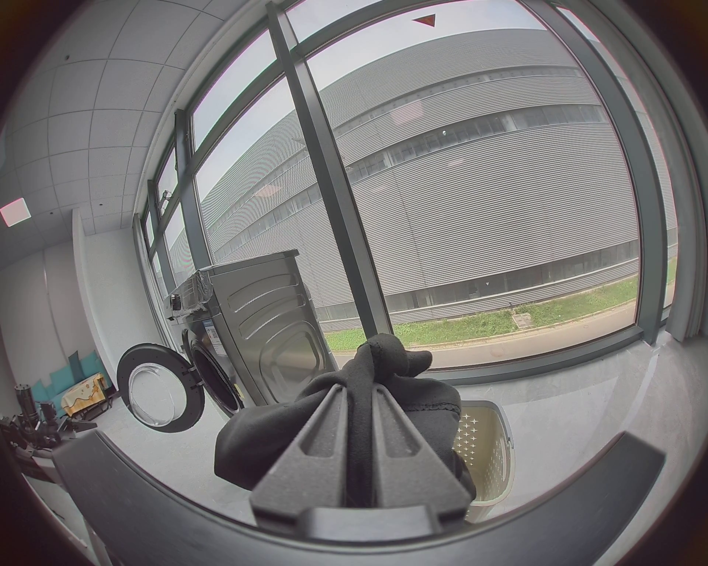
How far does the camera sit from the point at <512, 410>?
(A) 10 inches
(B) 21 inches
B
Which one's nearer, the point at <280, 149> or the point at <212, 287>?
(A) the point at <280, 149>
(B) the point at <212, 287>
B
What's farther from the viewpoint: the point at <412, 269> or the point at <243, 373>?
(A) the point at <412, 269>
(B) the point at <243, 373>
A
